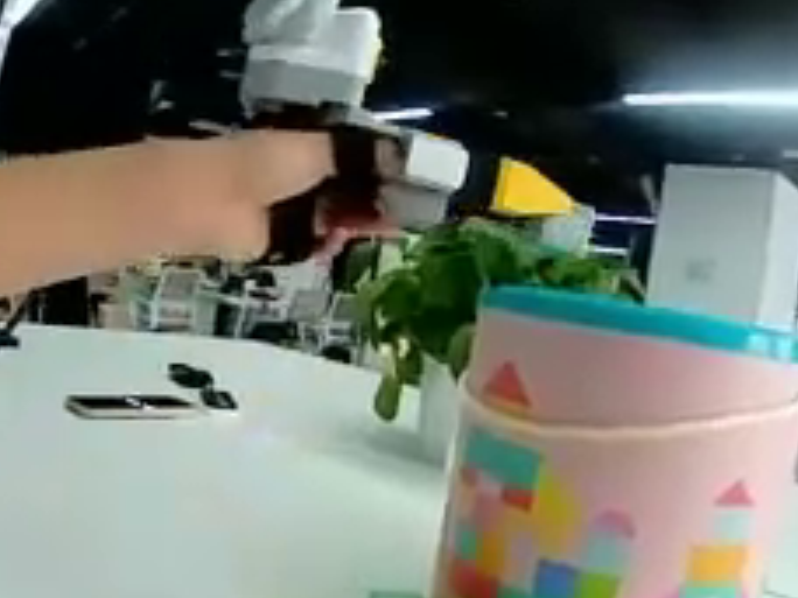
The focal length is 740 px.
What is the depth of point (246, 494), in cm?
62.9
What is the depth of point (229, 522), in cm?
54.5
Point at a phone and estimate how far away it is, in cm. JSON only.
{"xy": [138, 403], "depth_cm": 87.3}
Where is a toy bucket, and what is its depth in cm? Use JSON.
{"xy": [607, 543], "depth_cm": 33.8}
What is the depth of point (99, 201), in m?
0.306
